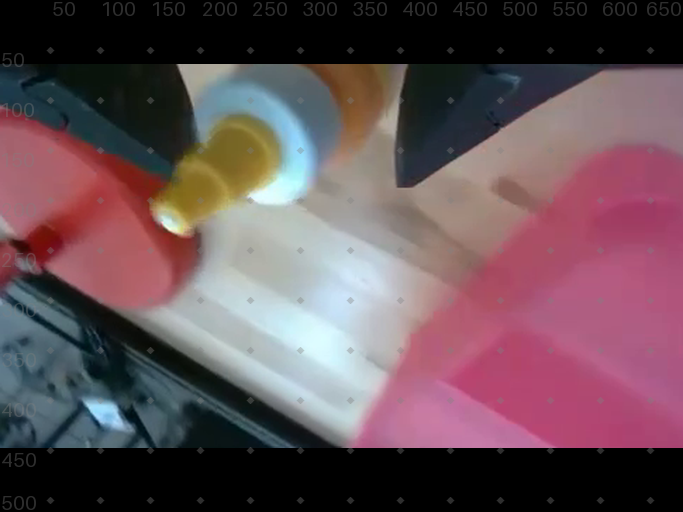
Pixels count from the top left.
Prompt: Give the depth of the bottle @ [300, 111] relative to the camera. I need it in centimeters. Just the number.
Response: 8.7

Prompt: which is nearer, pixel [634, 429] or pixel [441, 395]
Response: pixel [634, 429]

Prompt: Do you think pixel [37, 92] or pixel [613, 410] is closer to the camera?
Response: pixel [37, 92]

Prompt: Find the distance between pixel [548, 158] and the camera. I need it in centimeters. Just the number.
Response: 16.6

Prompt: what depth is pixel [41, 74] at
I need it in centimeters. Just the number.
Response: 5.9

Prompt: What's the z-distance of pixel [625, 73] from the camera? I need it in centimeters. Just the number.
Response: 14.0

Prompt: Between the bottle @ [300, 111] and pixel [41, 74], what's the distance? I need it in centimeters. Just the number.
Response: 4.3

